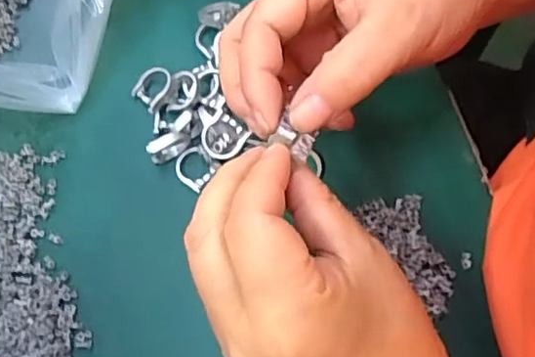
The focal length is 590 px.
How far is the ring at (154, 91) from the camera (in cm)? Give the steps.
Edge pixels: (168, 70), (141, 102)
True size ~ 2.5 cm
Size in pixels = sqrt((168 - 141)**2 + (102 - 70)**2) = 42 px
Distance from the camera = focal length * true size / size in pixels = 590 * 2.5 / 42 = 35.1 cm
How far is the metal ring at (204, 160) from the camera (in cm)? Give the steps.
Edge pixels: (180, 154), (210, 180)
True size ~ 2.2 cm
Size in pixels = sqrt((210 - 180)**2 + (180 - 154)**2) = 40 px
Distance from the camera = focal length * true size / size in pixels = 590 * 2.2 / 40 = 32.5 cm
